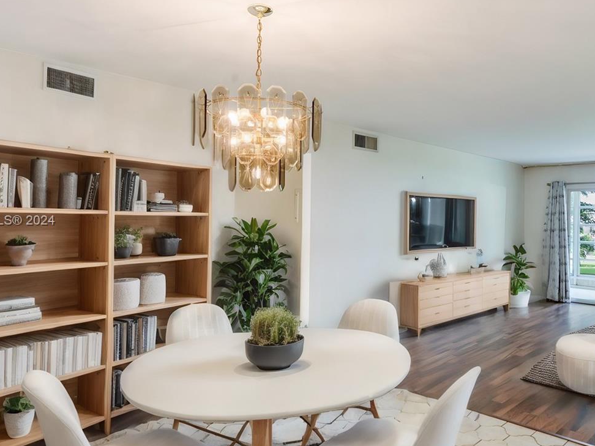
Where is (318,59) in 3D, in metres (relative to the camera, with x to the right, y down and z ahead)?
(0.14, -1.03, 3.01)

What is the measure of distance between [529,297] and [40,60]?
24.6 ft

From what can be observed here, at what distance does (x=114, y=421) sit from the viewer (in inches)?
132

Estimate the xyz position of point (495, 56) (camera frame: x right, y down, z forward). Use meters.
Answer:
(1.21, -1.01, 2.79)

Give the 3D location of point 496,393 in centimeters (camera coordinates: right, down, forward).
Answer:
(158, 135, 363)

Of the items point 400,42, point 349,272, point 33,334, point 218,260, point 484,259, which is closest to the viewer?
point 400,42

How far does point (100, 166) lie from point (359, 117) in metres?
2.43

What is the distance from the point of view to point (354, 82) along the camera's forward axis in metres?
3.47

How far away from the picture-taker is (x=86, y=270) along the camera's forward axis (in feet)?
11.1

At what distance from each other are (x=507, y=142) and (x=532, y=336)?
2.42 m

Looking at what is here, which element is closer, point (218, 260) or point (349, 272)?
point (218, 260)

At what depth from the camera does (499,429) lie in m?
3.03

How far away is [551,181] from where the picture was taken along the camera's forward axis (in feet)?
25.8

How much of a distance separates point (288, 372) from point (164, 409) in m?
0.56

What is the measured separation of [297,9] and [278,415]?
1796 mm

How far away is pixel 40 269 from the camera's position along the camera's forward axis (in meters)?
2.90

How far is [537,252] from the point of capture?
810cm

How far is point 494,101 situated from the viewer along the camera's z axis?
12.7 ft

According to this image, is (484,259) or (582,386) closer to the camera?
(582,386)

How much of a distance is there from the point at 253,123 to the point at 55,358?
1.88 metres

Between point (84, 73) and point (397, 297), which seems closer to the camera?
point (84, 73)

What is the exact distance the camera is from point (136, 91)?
143 inches

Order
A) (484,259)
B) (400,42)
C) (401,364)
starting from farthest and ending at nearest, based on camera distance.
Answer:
(484,259)
(400,42)
(401,364)
